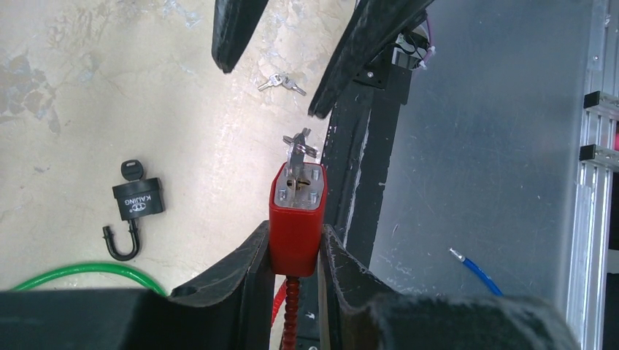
From where the picture was taken, the point at (310,221) is about ten centimetres away.
The distance between the lens and the point at (181,223) is forty-four centimetres.
distance from the point at (579,116) to the point at (310,221) is roughly seventy-six centimetres
Seen from the camera, the point at (579,116) lies at a depth of sixty-three centimetres.
Looking at the point at (217,286) and the point at (462,145), what sits nearer the lens is the point at (217,286).
From the lens, the point at (556,128) is about sixty-one centimetres away.
The picture puts the point at (433,219) at a depth of fifty-three centimetres.
